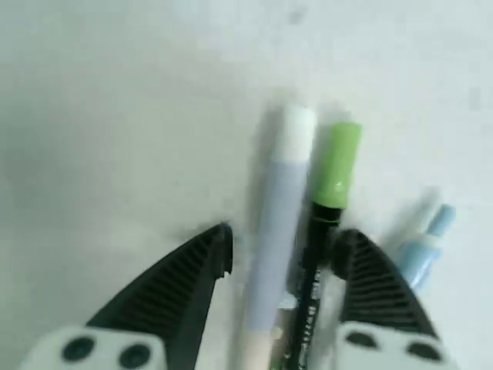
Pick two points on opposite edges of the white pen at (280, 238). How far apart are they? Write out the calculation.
Physical size ≈ 1.2 cm
Edges: (258, 235), (293, 241)
Apparent size = sqrt((293 - 258)^2 + (241 - 235)^2) = 36 px
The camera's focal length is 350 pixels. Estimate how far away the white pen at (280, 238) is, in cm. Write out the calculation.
Depth = focal length * physical size / apparent size = 350 * 1.2 / 36 = 11.7 cm
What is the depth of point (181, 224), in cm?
12.7
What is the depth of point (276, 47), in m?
0.103
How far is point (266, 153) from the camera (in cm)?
11.7
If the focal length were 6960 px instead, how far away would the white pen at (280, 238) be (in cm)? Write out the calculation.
Depth = focal length * physical size / apparent size = 6960 * 1.2 / 36 = 232.0 cm
